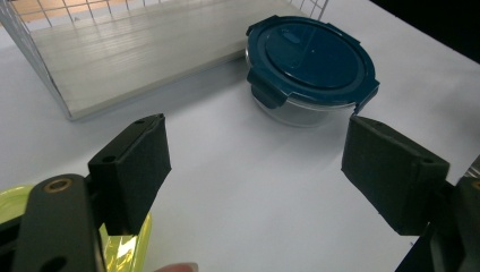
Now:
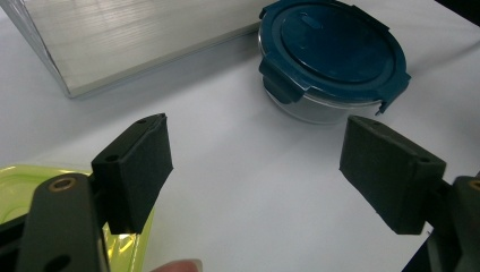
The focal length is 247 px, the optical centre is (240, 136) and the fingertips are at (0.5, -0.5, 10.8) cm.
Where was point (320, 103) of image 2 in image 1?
[302, 106]
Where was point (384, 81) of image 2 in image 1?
[357, 86]
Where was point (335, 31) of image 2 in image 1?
[313, 44]
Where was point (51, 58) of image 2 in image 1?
[54, 83]
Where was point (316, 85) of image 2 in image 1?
[297, 91]
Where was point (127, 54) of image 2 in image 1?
[126, 79]
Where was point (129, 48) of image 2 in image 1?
[128, 73]
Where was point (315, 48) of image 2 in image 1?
[295, 59]
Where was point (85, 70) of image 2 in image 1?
[86, 95]
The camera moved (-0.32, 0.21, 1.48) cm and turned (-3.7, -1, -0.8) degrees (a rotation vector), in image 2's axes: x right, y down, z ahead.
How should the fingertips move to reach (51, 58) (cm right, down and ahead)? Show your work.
In image 1: (54, 83)
Lens distortion: small
Corrected for the turn = (54, 83) rotated by (3.7, 1, 0.8) degrees = (59, 64)
Shift in x = 59 - 51 = 8 px, too small to triangulate
Depth by eye ≈ 25.2 cm
Right of the camera ≈ -19.5 cm
Down from the camera ≈ -8.0 cm
Offset = (right, down, depth) - fingertips = (-19.5, -8.0, 25.2) - (0.5, -0.5, 10.8) = (-20.0, -7.5, 14.4) cm
Is that point where the fingertips would close? no
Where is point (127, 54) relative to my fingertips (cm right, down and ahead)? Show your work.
In image 1: (126, 79)
Lens distortion: small
Corrected for the turn = (126, 79) rotated by (3.7, 1, 0.8) degrees = (130, 61)
Shift in y = 61 - 54 = 7 px, too small to triangulate
Depth by eye ≈ 26.6 cm
Right of the camera = (x - centre x) · depth / focal length = (127 - 240) · 26.6 / 247 = -12.2 cm
Down from the camera = (y - centre y) · depth / focal length = (54 - 136) · 26.6 / 247 = -8.8 cm
Offset = (right, down, depth) - fingertips = (-12.2, -8.8, 26.6) - (0.5, -0.5, 10.8) = (-12.7, -8.3, 15.8) cm
Is that point where the fingertips would close? no
